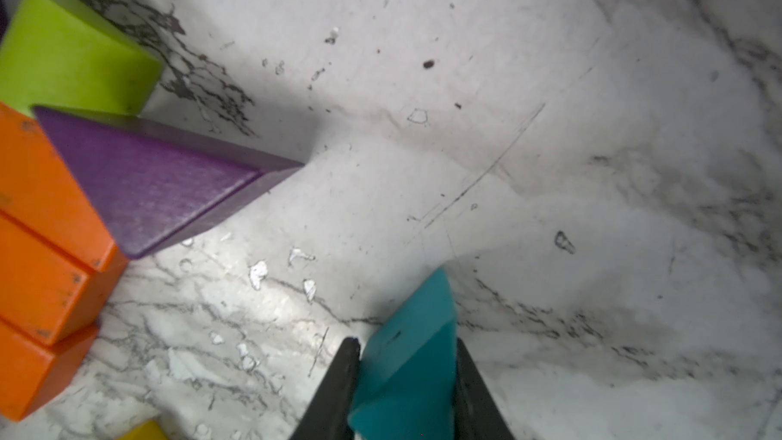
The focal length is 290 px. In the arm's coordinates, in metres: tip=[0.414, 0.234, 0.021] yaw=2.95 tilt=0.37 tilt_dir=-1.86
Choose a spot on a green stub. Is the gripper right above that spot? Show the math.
Green stub: pixel (70, 62)
Going straight down, the gripper lands at: (405, 360)
Error right in the image ≈ -0.092 m
Error up in the image ≈ 0.084 m
Image right, in the arm's axes = (cos(yaw), sin(yaw)) = (cos(2.95), sin(2.95)) = (-0.982, 0.190)
Image up, in the arm's axes = (-sin(yaw), cos(yaw)) = (-0.190, -0.982)
Move = error right × image right + error up × image up = -0.092 × (-0.982, 0.190) + 0.084 × (-0.190, -0.982) = (0.074, -0.100) m
Target = tip + move = (0.414, 0.234) + (0.074, -0.100) = (0.488, 0.134) m
Length of the move = √(0.074² + (-0.100)²) = 0.124 m
Lined up (within 0.02 m)? 0.124 ≥ 0.02, so no
